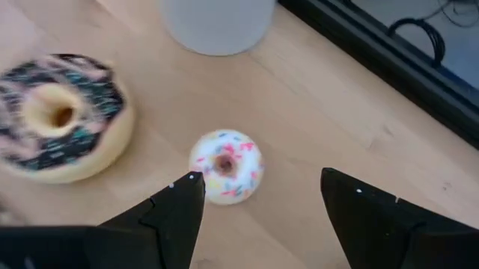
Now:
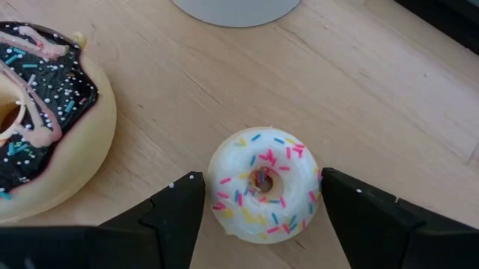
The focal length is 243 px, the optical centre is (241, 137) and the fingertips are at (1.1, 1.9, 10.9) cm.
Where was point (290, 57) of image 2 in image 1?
[255, 78]
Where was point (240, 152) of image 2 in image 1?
[211, 143]
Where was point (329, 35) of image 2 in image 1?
[282, 62]
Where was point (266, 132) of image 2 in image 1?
[230, 132]
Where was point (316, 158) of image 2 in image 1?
[261, 151]
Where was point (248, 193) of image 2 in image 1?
[212, 170]
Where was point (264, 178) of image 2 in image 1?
[226, 161]
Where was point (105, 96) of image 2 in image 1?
[129, 103]
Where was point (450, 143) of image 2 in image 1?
[358, 136]
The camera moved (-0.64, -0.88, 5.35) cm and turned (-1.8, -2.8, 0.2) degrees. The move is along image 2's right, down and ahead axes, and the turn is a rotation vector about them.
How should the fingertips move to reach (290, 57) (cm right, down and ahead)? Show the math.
Same point in image 1: (255, 78)
Lens distortion: small
Corrected for the turn = (255, 78) rotated by (1.8, 2.8, -0.2) degrees = (267, 70)
Shift in x = 267 − 290 = -23 px
Pixels from centre = 267 − 241 = 26 px
Depth = (focal length × move right − pixels from centre × move ahead) ÷ shift = (243 × (-0.64) − 26 × 5.35) ÷ (-23) = (-155.52 − 139.1) ÷ (-23) = -294.62 ÷ (-23) = 12.8 cm
Right of the camera = (x − centre x) × depth ÷ focal length = (290 − 241) × 12.8 ÷ 243 = 2.6 cm
Down from the camera = (y − centre y) × depth ÷ focal length = (57 − 137) × 12.8 ÷ 243 = -4.2 cm
Offset = (right, down, depth) − fingertips = (2.6, -4.2, 12.8) − (1.1, 1.9, 10.9) = (1.5, -6.1, 1.9) cm
Between the fingers? no
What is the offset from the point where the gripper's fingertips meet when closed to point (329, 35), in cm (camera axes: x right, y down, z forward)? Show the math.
Same point in image 1: (282, 62)
Lens distortion: small
Corrected for the turn = (282, 62) rotated by (1.8, 2.8, -0.2) degrees = (295, 53)
Shift in x = 295 − 329 = -34 px
Pixels from centre = 295 − 241 = 54 px
Depth = (focal length × move right − pixels from centre × move ahead) ÷ shift = (243 × (-0.64) − 54 × 5.35) ÷ (-34) = (-155.52 − 288.9) ÷ (-34) = -444.42 ÷ (-34) = 13.1 cm
Right of the camera = (x − centre x) × depth ÷ focal length = (329 − 241) × 13.1 ÷ 243 = 4.7 cm
Down from the camera = (y − centre y) × depth ÷ focal length = (35 − 137) × 13.1 ÷ 243 = -5.5 cm
Offset = (right, down, depth) − fingertips = (4.7, -5.5, 13.1) − (1.1, 1.9, 10.9) = (3.6, -7.4, 2.2) cm
Between the fingers? no
